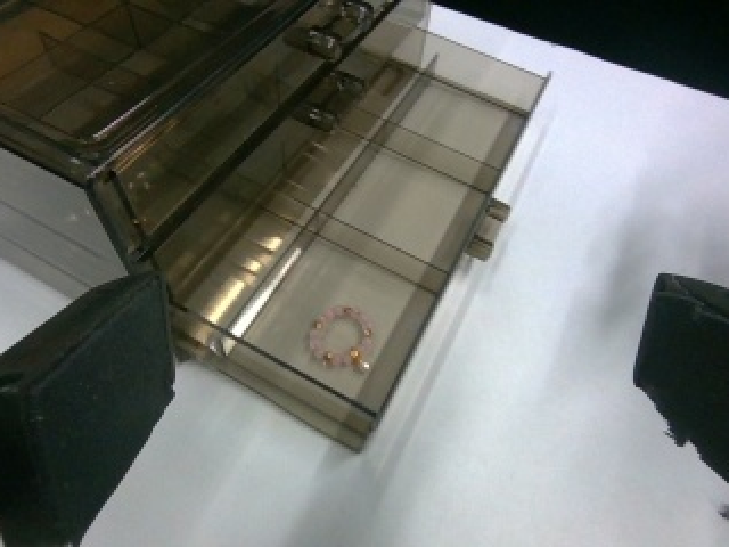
Of point <563, 105> and point <586, 463>, the one with the larger depth is point <563, 105>.
The range offset of the open drawer at <365, 247> beyond point <167, 436> is 5.3 cm.
The vector from point <208, 377> to the open drawer at <365, 247> has a length of 9.1 cm.
For point <379, 92> versus point <668, 254>, closer to the camera is point <668, 254>.
The estimated distance from point <586, 463> to point <386, 343> is 9.0 cm.
Point <386, 343> is at a depth of 20.9 cm.
Measured in 3D, the distance from point <379, 92> to point <668, 254> is 18.0 cm.
Along the camera's viewing axis, point <208, 377> is 19.5 cm out.
